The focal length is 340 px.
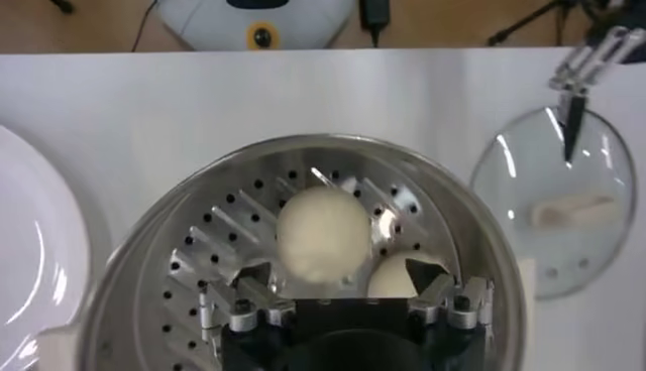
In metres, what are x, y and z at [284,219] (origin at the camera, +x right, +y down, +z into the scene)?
(-0.032, 0.022, 0.253)

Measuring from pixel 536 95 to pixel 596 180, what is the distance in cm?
16.2

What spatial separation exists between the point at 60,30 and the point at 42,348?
118.8cm

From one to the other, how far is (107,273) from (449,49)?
0.474 m

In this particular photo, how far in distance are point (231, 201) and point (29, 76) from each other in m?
0.285

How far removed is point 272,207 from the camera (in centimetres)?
27.2

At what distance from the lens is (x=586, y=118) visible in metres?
0.497

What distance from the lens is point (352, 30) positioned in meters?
1.164

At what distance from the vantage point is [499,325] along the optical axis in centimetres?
26.2

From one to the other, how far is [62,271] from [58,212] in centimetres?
6.6

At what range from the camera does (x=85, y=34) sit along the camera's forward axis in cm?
103.3

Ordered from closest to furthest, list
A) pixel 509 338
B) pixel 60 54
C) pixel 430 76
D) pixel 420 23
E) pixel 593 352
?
pixel 509 338
pixel 60 54
pixel 430 76
pixel 593 352
pixel 420 23

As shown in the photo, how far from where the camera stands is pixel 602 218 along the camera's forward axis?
43.5 centimetres

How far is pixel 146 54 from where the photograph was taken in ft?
1.232

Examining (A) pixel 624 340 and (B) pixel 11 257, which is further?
(A) pixel 624 340

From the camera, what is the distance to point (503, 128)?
0.481m

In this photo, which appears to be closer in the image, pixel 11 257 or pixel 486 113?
pixel 11 257

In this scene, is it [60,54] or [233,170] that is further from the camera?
[60,54]

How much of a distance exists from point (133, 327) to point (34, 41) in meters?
1.192

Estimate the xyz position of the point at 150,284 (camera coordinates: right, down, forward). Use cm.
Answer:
(-13.7, 7.5, 26.0)

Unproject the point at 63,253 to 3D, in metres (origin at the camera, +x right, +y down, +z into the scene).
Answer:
(-0.287, 0.070, 0.360)

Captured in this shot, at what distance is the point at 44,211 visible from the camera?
0.355m

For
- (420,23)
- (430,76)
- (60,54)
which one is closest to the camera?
(60,54)
